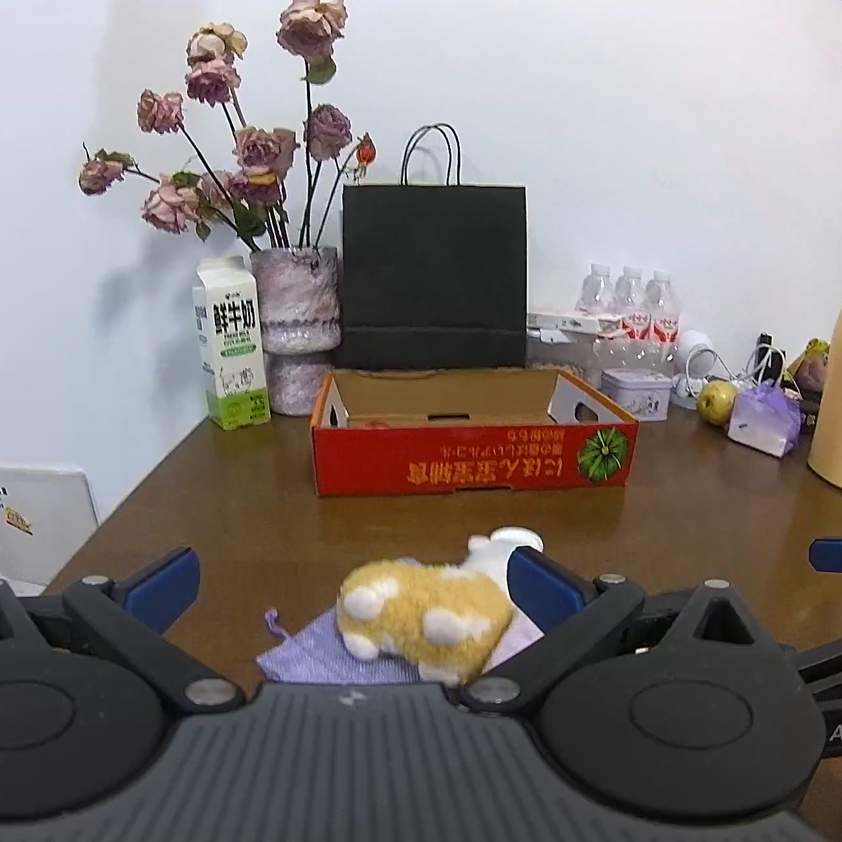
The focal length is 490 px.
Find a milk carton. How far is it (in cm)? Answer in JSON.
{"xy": [225, 293], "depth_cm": 60.4}
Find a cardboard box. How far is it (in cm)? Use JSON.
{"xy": [477, 428], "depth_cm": 43.2}
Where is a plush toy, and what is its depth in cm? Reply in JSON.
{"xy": [444, 618], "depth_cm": 21.9}
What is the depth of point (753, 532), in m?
0.34
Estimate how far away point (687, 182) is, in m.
0.62
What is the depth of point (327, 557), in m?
0.37
